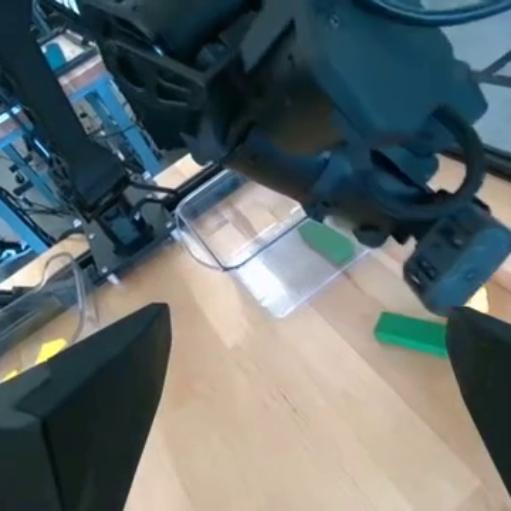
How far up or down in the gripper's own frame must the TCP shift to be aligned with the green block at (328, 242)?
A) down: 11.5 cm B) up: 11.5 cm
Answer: A)
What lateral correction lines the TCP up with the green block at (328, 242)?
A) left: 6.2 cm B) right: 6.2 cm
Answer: B)
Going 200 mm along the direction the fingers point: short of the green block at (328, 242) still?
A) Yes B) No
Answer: A)
